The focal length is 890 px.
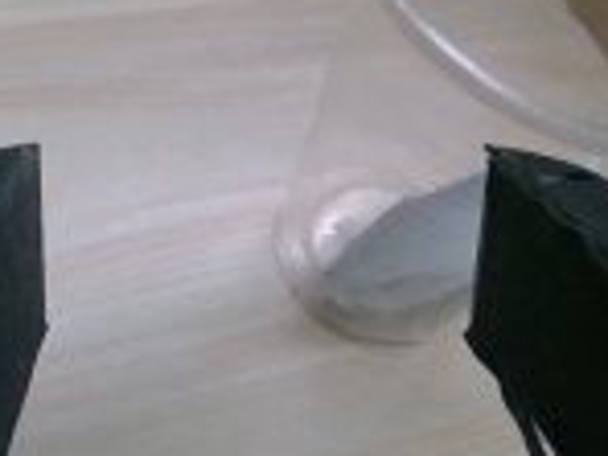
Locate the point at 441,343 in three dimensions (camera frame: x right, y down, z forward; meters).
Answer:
(0.030, 0.026, 0.210)

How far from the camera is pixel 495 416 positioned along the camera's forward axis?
0.669 feet

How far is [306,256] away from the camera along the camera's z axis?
0.195 metres

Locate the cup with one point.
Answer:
[527, 67]

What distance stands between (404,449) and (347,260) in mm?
44

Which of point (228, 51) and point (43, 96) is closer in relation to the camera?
point (43, 96)

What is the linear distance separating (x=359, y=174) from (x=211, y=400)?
6.1cm

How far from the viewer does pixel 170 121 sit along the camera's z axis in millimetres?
221

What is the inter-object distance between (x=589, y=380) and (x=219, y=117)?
15.4cm

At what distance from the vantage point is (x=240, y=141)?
8.82 inches

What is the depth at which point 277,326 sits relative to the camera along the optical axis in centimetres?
20.1

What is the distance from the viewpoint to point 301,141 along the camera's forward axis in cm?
22.9

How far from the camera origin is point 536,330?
0.095 meters

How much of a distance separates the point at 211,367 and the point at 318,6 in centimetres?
11.6

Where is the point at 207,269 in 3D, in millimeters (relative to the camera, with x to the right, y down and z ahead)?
(-22, 9, 203)

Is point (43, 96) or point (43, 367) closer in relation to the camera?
point (43, 367)

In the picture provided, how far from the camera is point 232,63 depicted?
9.28 inches

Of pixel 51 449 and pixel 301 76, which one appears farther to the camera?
pixel 301 76
